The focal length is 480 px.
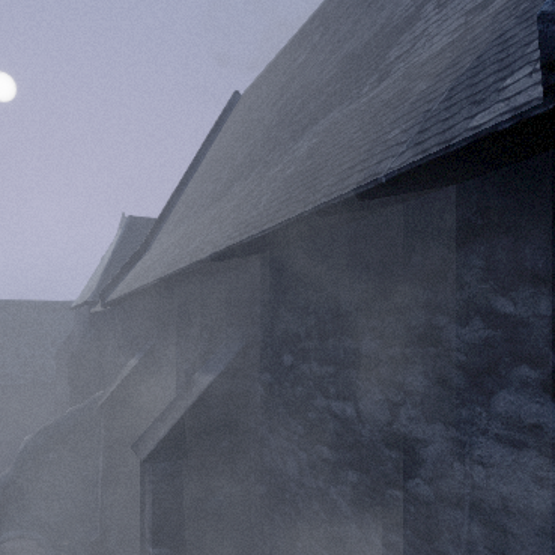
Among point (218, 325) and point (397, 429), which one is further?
point (218, 325)

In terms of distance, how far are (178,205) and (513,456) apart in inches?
467

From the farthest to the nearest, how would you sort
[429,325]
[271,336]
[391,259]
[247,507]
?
[247,507] > [271,336] > [391,259] > [429,325]

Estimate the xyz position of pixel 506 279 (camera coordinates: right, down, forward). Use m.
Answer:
(1.16, 0.02, 2.59)

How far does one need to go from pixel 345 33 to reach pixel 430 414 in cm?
625

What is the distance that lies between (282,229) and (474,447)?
1926mm

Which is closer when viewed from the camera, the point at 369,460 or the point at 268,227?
the point at 369,460

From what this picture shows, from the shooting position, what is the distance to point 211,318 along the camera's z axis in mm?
6381

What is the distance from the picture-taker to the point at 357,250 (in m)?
3.68

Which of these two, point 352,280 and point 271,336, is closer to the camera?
point 352,280

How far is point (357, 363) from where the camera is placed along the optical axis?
3616 mm

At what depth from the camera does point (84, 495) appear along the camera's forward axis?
1121 cm

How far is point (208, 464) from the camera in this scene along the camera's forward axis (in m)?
5.00

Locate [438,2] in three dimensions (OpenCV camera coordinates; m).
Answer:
(1.44, -2.50, 4.78)

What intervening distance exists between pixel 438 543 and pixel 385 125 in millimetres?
2666

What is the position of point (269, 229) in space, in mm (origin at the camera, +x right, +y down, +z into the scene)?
(-75, -360, 3795)

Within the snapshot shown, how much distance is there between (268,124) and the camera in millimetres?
8596

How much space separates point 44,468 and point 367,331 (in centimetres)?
1062

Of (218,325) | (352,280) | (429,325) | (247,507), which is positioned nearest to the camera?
(429,325)

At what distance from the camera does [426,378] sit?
9.90 feet

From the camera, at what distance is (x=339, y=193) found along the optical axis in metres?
3.00

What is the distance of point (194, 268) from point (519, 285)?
147 inches

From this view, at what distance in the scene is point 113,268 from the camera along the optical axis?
72.8 ft
